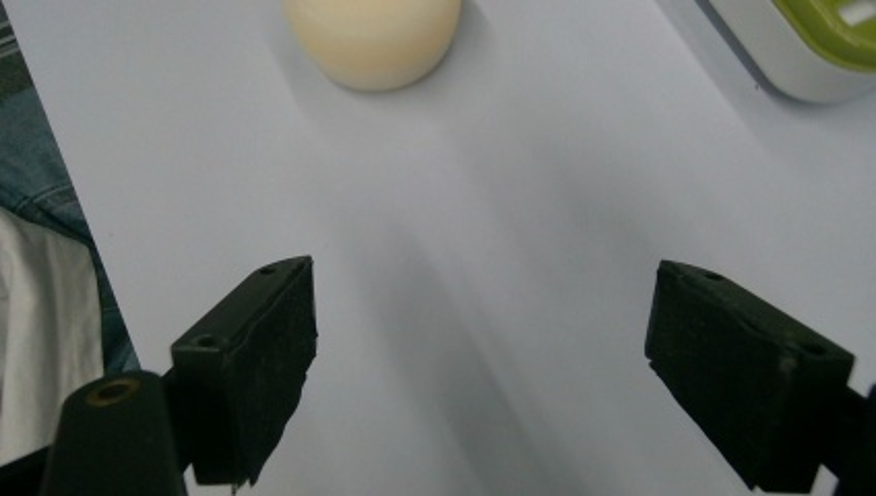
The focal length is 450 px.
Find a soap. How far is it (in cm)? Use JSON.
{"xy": [372, 38], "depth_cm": 15.2}
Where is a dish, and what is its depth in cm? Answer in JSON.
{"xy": [827, 42], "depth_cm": 15.1}
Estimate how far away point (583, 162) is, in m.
0.174
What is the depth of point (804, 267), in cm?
16.2
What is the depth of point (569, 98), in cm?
18.0
